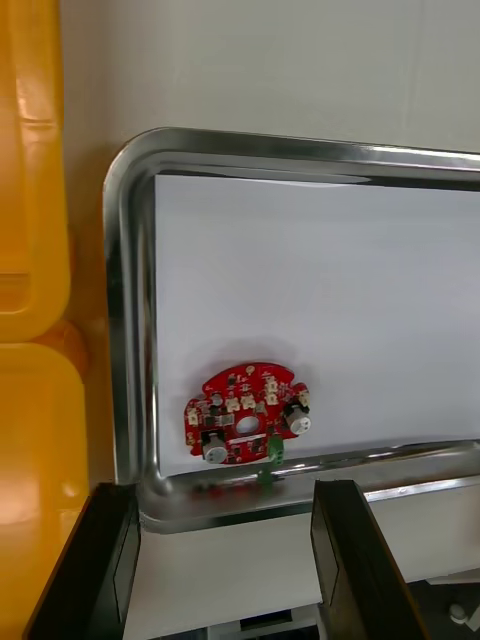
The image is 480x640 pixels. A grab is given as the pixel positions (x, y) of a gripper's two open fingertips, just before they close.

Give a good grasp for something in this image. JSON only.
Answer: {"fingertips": [[231, 458], [257, 344]]}

